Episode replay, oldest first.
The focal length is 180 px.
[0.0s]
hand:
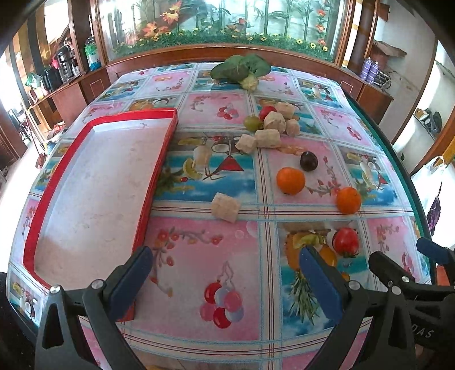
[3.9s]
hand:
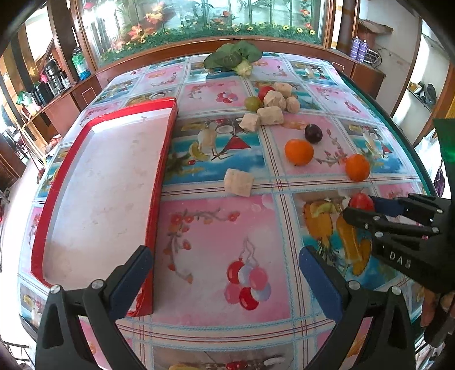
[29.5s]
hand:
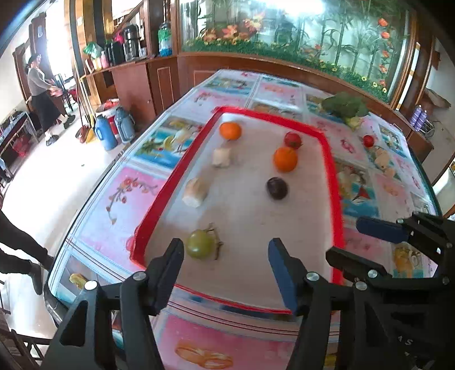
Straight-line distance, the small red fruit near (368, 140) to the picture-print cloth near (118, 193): 0.52 m.
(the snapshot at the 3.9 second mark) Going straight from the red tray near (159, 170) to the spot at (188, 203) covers 0.05 m.
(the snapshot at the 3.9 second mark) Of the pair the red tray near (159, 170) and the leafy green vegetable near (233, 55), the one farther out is the leafy green vegetable.
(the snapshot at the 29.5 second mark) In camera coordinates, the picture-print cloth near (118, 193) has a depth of 0.20 m.
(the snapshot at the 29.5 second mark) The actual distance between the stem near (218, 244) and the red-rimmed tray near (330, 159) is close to 0.20 m.
